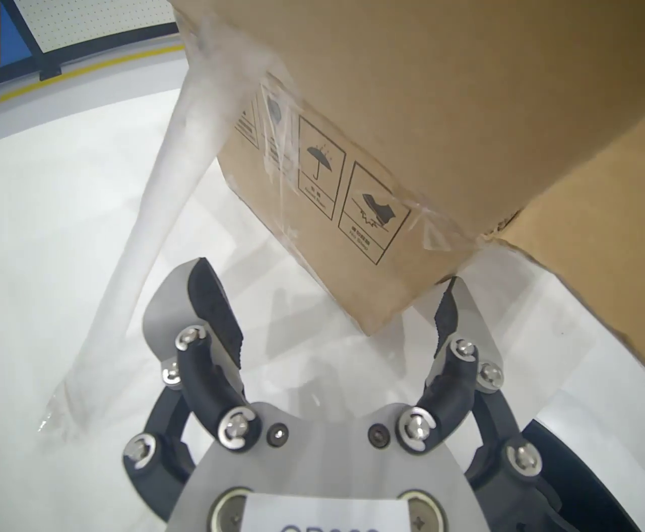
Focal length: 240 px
Q1. The surface at (162,85): how much farther than the surface at (313,187)? Tell me briefly.
A1. 48.4in more distance.

Q2. The surface at (374,387): how much farther than the surface at (316,107)? Tell me briefly.
A2. 4.2in more distance.

Q3. The surface at (252,163): how much farther than the surface at (506,453)? Tell me briefly.
A3. 4.6in more distance.

Q4. Is the separation between the surface at (197,283) and the camera under 7in?
A4. yes

Q5. How far from the surface at (197,283) is the surface at (162,85)? Tell me briefly.
A5. Somewhere around 75.5in.

Q6. How far apart, point to point, are the surface at (506,453) and the surface at (374,387)? Tell me briefly.
A6. Somewhere around 5.8in.

Q7. Please compute the straight-line distance between the surface at (252,163) and the surface at (316,107). Tell me briefly.
A7. Estimated: 4.0in.

